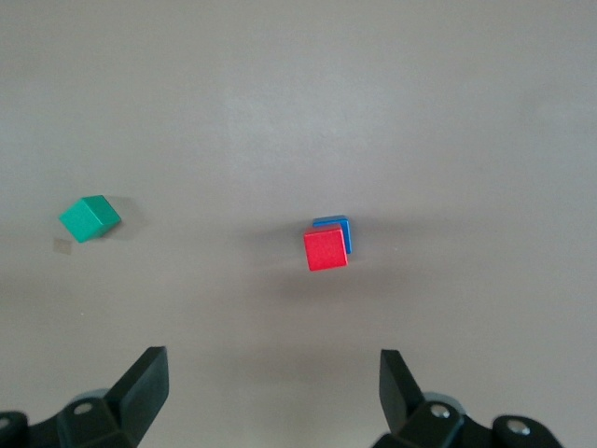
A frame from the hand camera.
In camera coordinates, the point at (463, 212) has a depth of 0.536 metres.
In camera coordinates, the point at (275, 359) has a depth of 0.590 metres.
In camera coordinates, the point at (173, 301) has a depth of 0.581 metres.
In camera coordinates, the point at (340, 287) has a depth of 0.564 metres.
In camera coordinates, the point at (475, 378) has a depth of 0.579 metres.
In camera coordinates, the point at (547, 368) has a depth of 0.570 metres.
